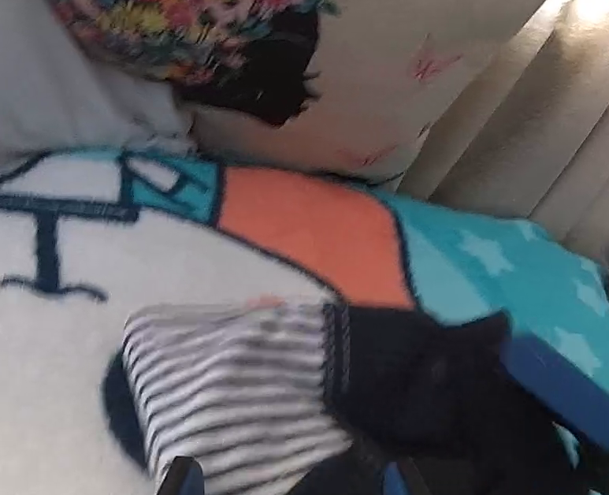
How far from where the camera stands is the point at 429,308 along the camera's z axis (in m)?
0.302

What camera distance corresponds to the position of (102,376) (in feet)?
0.592

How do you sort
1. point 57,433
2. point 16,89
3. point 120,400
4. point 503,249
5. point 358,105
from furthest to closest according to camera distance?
point 503,249
point 358,105
point 16,89
point 120,400
point 57,433

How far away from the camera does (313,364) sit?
0.519ft

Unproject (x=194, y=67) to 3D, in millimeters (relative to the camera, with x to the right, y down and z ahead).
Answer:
(-61, -105, 259)

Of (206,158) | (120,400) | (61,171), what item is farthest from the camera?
(206,158)

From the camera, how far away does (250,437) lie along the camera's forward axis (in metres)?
0.134

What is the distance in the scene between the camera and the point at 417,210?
0.391 metres

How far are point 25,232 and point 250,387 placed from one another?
15.8cm

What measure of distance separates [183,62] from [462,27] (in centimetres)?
15.8

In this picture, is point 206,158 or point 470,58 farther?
point 206,158

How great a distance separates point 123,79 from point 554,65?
1.181 feet

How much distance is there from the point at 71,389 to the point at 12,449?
1.40 inches

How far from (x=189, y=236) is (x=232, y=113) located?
0.295ft

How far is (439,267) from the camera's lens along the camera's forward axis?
342 mm

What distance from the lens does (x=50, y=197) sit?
0.803 ft

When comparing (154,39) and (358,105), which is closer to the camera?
(154,39)

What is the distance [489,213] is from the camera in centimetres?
48.7

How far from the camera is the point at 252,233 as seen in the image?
0.934ft

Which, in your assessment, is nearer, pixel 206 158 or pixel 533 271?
pixel 206 158

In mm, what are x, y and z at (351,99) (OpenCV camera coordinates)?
(29, -92, 289)

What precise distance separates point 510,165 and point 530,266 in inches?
4.15

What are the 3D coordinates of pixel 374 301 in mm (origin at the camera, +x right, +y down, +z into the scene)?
(41, 31, 283)
